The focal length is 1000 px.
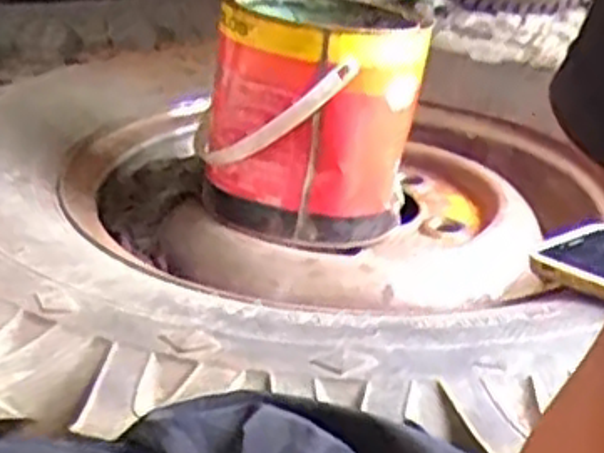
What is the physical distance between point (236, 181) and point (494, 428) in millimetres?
291

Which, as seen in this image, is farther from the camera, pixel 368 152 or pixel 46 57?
pixel 46 57

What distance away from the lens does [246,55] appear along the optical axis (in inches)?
26.40

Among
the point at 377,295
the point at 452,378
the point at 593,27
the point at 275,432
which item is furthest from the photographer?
the point at 377,295

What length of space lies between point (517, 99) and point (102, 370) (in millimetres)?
617

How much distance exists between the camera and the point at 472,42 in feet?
6.44

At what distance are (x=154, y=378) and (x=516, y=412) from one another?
181 mm

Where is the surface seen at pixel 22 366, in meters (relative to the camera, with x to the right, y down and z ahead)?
(-0.140, 0.071, 0.512)

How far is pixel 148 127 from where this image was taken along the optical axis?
878 mm

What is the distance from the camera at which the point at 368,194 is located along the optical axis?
27.68 inches

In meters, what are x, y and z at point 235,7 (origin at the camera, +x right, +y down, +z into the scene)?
(-0.043, -0.142, 0.661)

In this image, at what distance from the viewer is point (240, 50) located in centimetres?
67.4

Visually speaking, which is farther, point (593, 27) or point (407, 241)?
point (407, 241)

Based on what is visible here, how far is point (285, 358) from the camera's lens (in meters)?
0.51

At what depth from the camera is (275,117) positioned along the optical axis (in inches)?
26.03

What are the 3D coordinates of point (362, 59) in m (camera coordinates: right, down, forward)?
(0.038, -0.106, 0.638)

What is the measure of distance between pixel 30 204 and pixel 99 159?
154 millimetres

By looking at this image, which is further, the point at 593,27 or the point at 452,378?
the point at 452,378

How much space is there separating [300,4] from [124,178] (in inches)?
8.03

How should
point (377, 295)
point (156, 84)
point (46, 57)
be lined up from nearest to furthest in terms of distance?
point (377, 295) → point (156, 84) → point (46, 57)

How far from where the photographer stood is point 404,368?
50.4 centimetres

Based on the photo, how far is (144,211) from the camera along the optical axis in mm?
768

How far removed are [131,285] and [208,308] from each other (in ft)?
0.17
